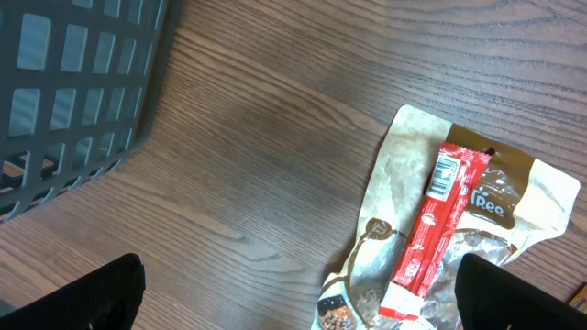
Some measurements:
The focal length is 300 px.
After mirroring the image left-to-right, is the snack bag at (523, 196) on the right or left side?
left
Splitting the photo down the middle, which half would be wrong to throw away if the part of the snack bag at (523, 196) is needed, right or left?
right
